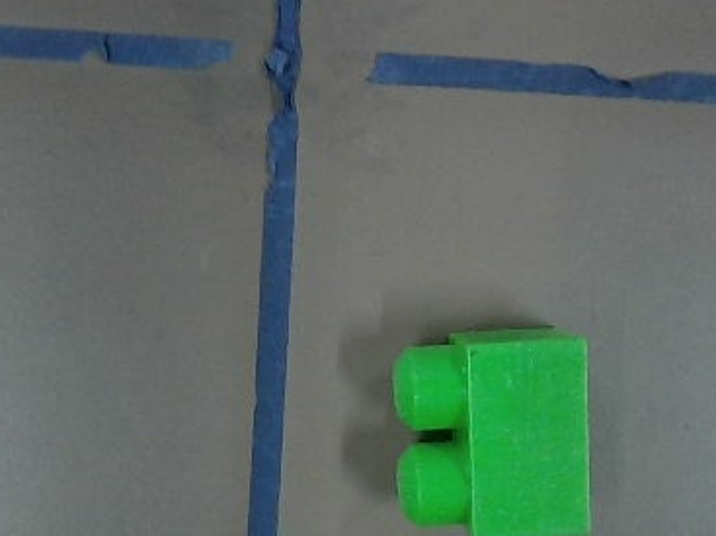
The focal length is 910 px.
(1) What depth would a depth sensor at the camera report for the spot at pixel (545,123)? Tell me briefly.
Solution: Roughly 31 centimetres from the viewpoint.
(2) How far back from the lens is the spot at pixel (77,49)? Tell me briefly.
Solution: Approximately 29 centimetres.
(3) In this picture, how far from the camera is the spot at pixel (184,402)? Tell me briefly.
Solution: It's about 30 centimetres away.
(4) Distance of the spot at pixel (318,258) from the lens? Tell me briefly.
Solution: About 30 centimetres.
